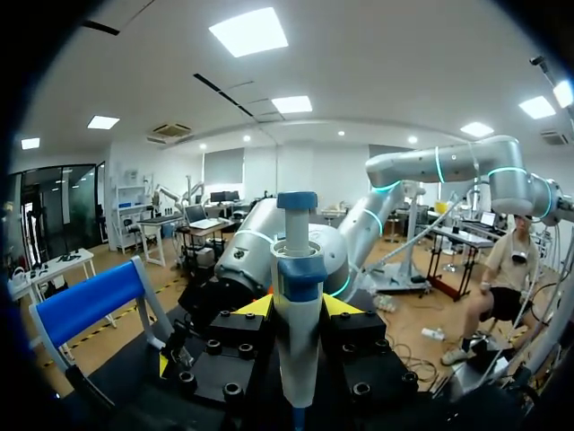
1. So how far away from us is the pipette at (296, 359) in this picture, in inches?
Roughly 4.0 inches from the viewpoint.
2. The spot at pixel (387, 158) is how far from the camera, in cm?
Roughly 48.3 centimeters.
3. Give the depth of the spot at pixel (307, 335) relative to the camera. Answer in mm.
Somewhere near 98 millimeters.
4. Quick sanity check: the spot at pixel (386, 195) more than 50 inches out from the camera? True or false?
False
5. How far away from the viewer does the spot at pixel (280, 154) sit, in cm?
The camera is 522.7 centimeters from the spot at pixel (280, 154).
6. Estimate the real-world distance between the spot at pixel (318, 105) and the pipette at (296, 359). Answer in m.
Around 3.464 meters, point to point.
